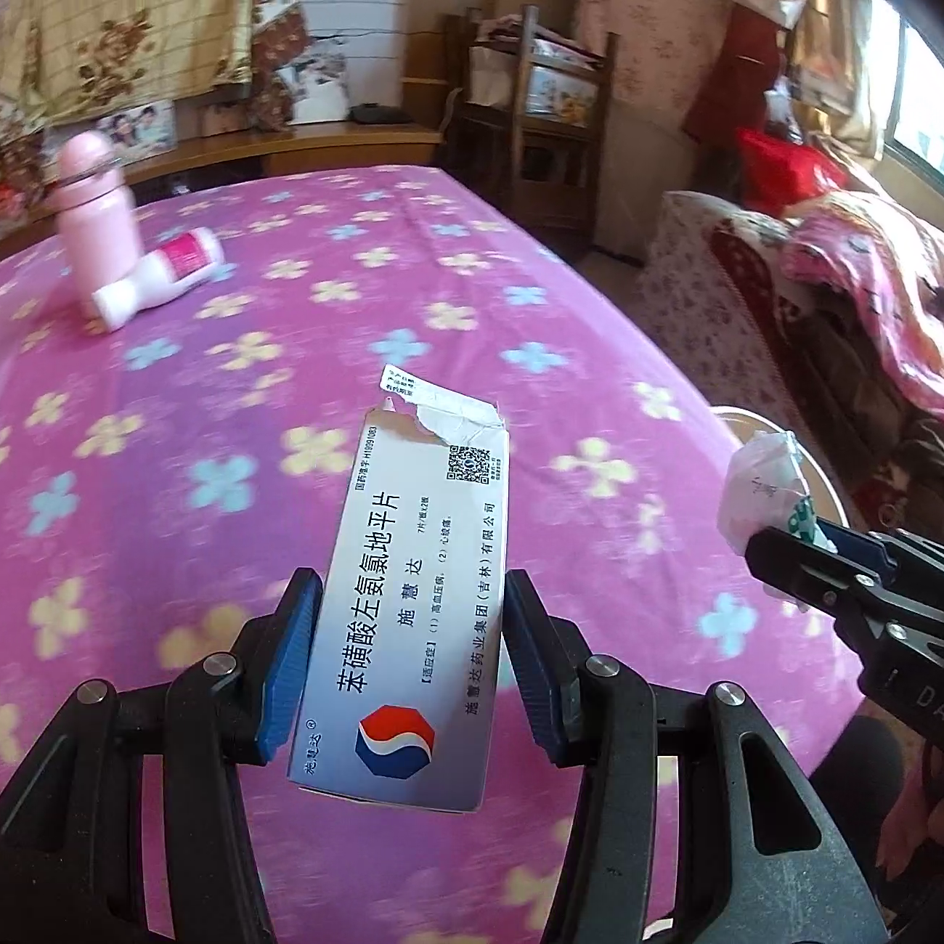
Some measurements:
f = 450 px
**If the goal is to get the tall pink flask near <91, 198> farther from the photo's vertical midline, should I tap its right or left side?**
Right

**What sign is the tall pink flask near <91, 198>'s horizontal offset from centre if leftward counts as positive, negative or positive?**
Positive

